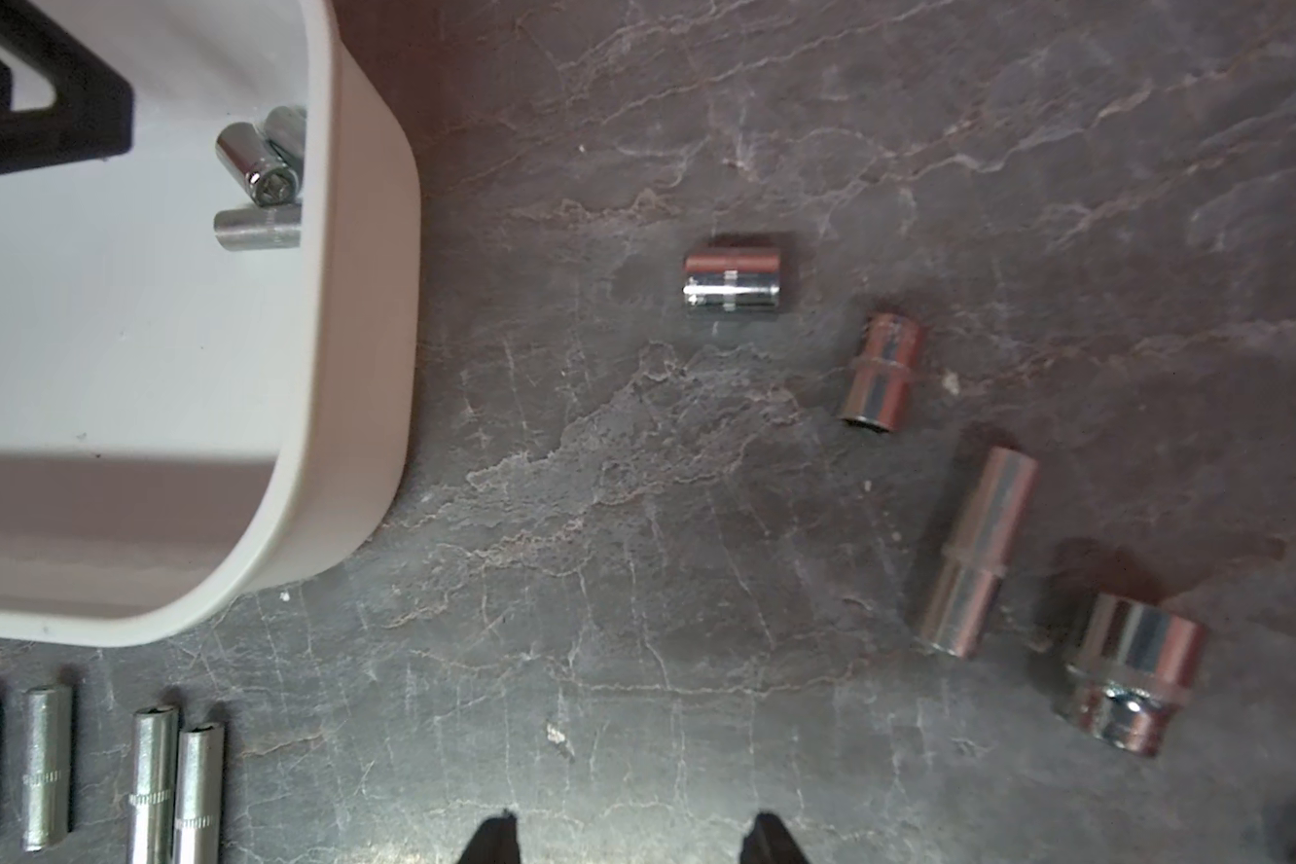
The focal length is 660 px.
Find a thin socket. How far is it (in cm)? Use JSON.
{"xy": [986, 526], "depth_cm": 15.6}
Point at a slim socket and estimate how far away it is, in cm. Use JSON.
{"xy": [52, 701], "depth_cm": 21.4}
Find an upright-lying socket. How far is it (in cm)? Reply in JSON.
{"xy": [200, 745], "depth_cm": 20.6}
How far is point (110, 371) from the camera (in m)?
0.222
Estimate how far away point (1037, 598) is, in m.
0.164
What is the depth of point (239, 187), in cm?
21.6
